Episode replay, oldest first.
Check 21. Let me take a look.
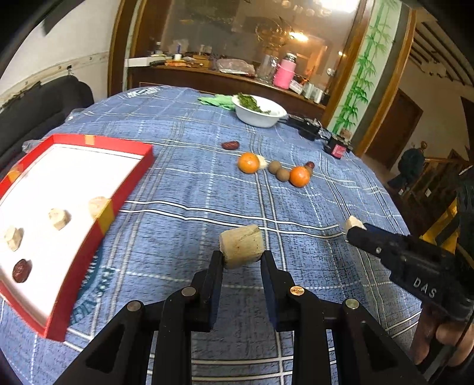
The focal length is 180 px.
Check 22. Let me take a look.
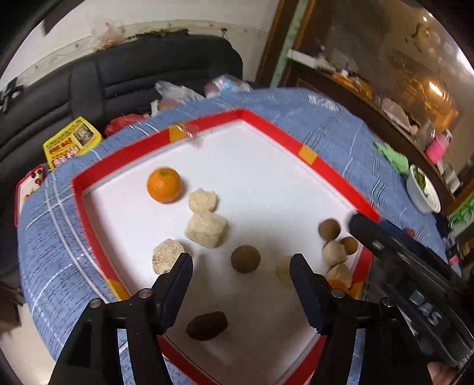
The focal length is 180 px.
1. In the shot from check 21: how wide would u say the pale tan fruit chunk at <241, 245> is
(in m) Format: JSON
{"value_m": 0.028}
